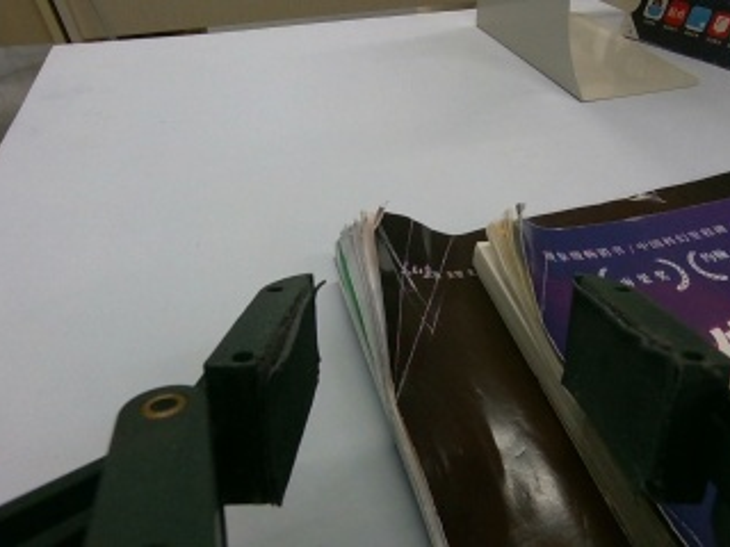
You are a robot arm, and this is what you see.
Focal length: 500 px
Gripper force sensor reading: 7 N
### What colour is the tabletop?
The tabletop is white.

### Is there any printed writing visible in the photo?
Yes, there is printed writing visible.

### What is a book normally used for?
Reading

### Please verify whether the lens is less than 29 cm from the brown magazine at (468, 377). (yes/no)
yes

### how far is the spot at pixel (252, 76) from the spot at pixel (658, 388) in real life
roughly 28.8 cm

### The spot at pixel (151, 135) to the spot at pixel (290, 317), how far?
roughly 20.5 cm

### How distant is the purple book at (719, 263) from the brown magazine at (468, 377)?
roughly 8.8 cm

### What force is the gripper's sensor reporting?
The gripper's force sensor is reporting 7 N.

